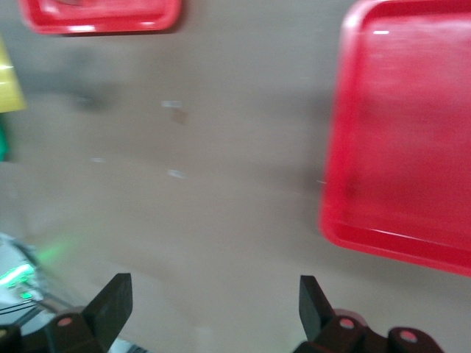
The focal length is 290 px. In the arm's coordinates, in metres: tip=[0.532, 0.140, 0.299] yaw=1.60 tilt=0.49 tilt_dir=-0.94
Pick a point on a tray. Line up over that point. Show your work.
Tray: pixel (401, 147)
Where the gripper would land: (310, 146)
Offset right in the picture ≈ 0.117 m
Offset up in the picture ≈ 0.012 m
Picture right, in the arm's axes = (cos(yaw), sin(yaw)) = (cos(1.60), sin(1.60)) = (-0.029, 1.000)
Picture up, in the arm's axes = (-sin(yaw), cos(yaw)) = (-1.000, -0.029)
Move = offset right · picture right + offset up · picture up = 0.117 · (-0.029, 1.000) + 0.012 · (-1.000, -0.029) = (-0.015, 0.117) m
Target = tip + move = (0.532, 0.140) + (-0.015, 0.117) = (0.517, 0.257) m
Distance to move = √((-0.015)² + 0.117²) = 0.118 m
Lined up before moving (within 0.02 m)? 0.118 ≥ 0.02, so no
